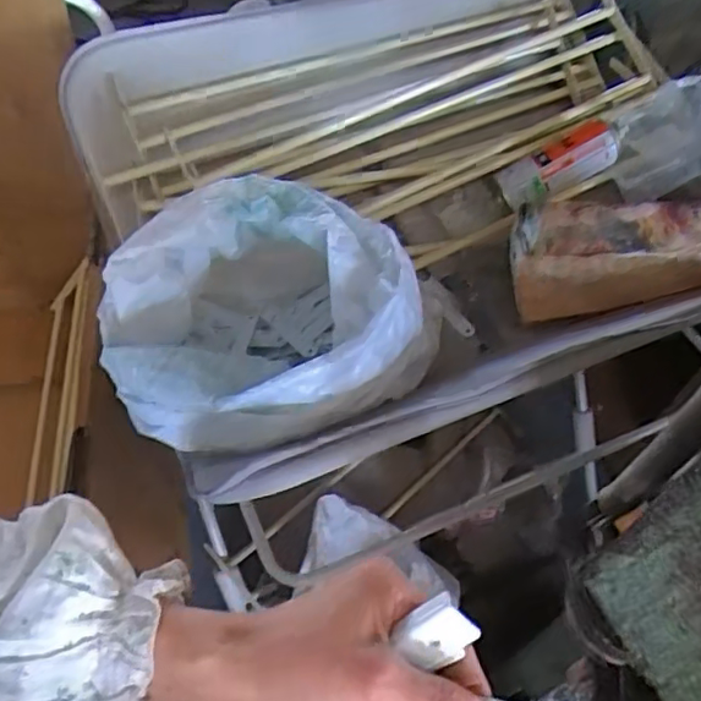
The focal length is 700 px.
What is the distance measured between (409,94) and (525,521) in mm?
839

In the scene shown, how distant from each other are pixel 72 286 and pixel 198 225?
82.7 cm

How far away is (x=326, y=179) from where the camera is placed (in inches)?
36.07

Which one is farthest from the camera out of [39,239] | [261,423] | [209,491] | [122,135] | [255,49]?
[39,239]

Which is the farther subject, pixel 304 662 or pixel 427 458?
pixel 427 458

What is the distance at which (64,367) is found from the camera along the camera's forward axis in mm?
1517

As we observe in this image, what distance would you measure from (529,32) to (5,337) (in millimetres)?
1177

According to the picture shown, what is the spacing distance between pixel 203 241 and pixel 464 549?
898 mm

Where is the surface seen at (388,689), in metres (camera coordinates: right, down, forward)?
(0.015, 0.136, 0.283)

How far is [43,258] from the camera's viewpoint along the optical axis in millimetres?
1364

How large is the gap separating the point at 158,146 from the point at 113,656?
28.36 inches

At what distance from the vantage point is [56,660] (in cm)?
28.7

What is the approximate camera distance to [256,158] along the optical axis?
88.3 cm

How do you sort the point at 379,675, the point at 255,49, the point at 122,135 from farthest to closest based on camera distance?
the point at 255,49 > the point at 122,135 > the point at 379,675

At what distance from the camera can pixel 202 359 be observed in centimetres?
65.0

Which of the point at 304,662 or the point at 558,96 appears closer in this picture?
the point at 304,662

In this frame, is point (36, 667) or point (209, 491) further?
point (209, 491)

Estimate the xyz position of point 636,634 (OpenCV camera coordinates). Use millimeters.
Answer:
(61, 60, 148)

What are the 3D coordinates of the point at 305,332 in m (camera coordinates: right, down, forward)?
(-0.048, -0.020, 0.749)

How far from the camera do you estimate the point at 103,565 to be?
0.310 meters

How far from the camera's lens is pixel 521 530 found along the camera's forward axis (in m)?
1.346

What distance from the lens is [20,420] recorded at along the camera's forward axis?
141.5 cm
